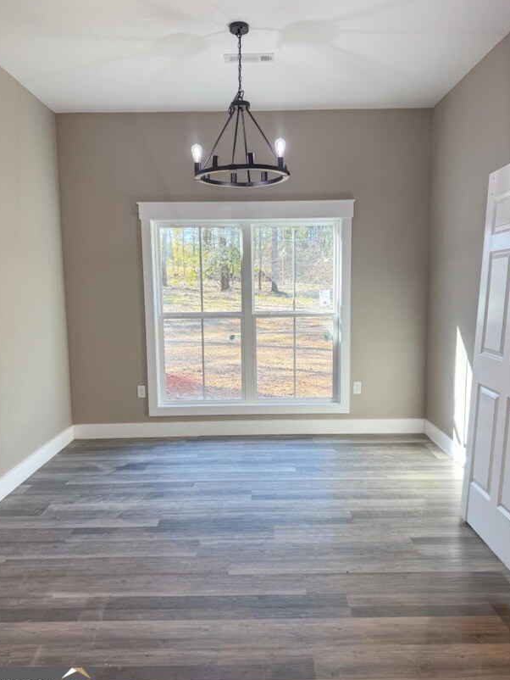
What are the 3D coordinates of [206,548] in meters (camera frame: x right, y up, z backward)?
(-0.27, -1.15, -2.34)

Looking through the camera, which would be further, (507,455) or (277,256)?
(277,256)

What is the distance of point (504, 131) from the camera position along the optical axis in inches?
108

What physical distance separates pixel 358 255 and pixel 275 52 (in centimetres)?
178

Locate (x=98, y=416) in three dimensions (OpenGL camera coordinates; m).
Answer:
(-1.51, -0.74, -4.11)

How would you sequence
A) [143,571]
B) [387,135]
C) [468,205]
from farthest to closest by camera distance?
[387,135] > [468,205] > [143,571]

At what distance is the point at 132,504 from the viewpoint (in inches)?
111

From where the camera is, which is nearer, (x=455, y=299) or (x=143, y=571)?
(x=143, y=571)

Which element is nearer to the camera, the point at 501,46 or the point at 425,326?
the point at 501,46

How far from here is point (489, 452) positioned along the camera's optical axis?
94.3 inches

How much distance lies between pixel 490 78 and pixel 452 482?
2.84 m

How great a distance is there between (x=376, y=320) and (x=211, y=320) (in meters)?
1.58

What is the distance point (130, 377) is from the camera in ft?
13.3

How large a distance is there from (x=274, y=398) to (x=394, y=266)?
1694 millimetres

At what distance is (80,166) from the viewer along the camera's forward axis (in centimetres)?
386

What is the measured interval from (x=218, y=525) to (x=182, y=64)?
10.2ft

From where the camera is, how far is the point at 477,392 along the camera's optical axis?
257 cm

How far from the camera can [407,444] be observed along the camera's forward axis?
3818mm

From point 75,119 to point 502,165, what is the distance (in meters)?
3.50

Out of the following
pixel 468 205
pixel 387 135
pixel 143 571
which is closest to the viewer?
pixel 143 571

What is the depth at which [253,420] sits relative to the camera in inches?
162

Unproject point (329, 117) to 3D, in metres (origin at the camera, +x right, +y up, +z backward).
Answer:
(0.67, 1.99, -3.81)

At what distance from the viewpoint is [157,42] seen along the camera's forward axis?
2736mm
